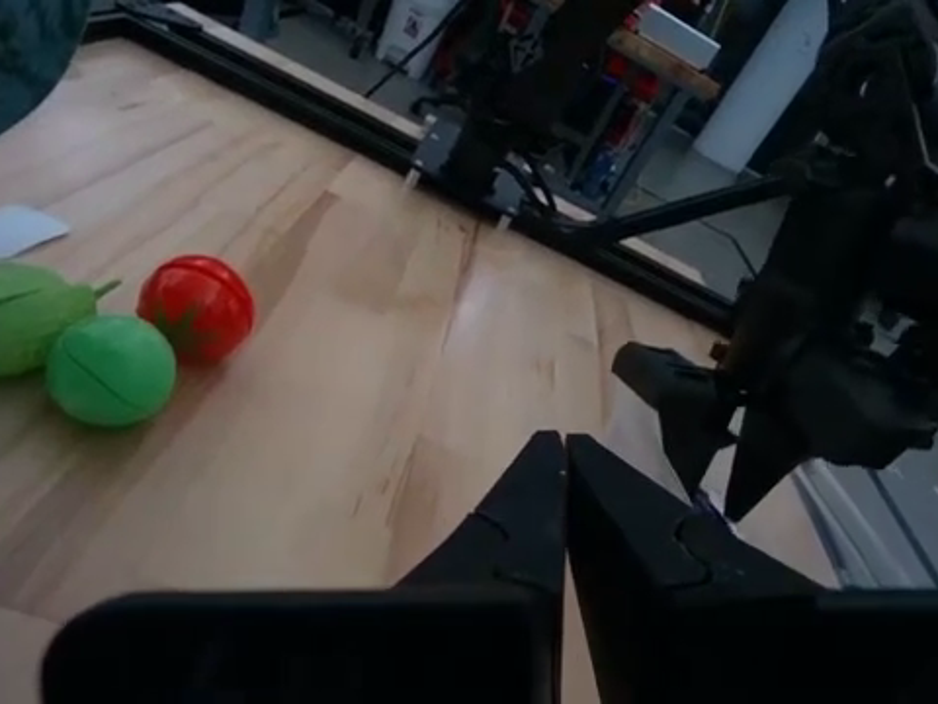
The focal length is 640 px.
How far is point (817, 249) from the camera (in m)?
0.322
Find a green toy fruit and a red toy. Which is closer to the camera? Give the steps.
Green toy fruit: pixel (114, 360), depth ≈ 26.3 cm
Red toy: pixel (196, 304), depth ≈ 30.9 cm
Comparison: 26.3 < 30.9
Answer: green toy fruit
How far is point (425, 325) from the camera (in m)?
0.474
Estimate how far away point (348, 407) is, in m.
0.368
